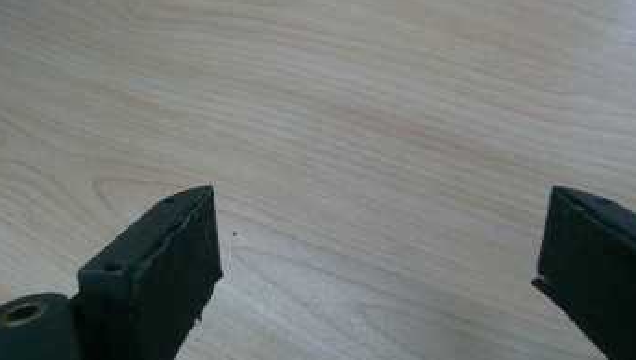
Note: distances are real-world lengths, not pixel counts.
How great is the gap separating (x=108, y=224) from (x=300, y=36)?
0.127 meters

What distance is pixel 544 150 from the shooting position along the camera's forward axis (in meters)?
0.160

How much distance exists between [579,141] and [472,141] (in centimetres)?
4.5

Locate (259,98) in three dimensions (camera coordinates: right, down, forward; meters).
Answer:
(-0.026, -0.037, 0.186)

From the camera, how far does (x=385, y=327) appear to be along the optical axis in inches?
5.03

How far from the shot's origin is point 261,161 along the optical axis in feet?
0.548

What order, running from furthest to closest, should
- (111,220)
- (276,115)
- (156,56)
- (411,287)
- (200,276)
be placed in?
(156,56) > (276,115) > (111,220) > (411,287) > (200,276)

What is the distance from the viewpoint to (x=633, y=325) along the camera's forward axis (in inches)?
2.63

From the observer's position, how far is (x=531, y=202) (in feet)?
0.485

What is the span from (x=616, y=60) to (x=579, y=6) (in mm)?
43

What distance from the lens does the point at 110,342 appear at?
0.068 m

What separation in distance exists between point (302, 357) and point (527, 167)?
0.368ft

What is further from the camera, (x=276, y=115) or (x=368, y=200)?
(x=276, y=115)

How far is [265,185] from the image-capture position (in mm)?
161

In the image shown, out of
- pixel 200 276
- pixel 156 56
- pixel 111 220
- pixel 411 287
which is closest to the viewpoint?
pixel 200 276

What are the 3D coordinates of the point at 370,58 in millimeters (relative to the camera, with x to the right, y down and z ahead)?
(26, -60, 197)

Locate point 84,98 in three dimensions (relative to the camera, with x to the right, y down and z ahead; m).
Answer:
(-0.109, -0.038, 0.194)

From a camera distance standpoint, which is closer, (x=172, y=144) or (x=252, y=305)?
(x=252, y=305)

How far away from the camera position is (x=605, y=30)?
19.7 cm

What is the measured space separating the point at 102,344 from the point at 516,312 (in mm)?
117

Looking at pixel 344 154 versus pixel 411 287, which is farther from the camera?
pixel 344 154

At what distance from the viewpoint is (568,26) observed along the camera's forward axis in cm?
20.1

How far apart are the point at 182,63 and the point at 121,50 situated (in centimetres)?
3.5
